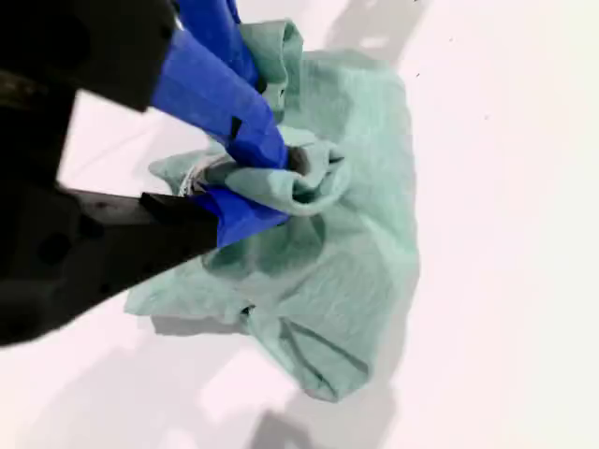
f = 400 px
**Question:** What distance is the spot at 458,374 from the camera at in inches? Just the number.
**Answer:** 5.7

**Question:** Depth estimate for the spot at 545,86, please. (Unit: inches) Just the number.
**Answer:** 6.2

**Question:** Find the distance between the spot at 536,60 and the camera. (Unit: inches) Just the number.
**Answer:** 6.4

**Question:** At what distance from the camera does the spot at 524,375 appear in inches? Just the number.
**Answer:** 5.3

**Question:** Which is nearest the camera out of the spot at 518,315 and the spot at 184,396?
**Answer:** spot at 518,315

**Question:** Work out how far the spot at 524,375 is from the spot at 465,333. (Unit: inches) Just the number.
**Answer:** 0.9

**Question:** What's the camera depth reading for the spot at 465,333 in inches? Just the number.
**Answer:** 5.8

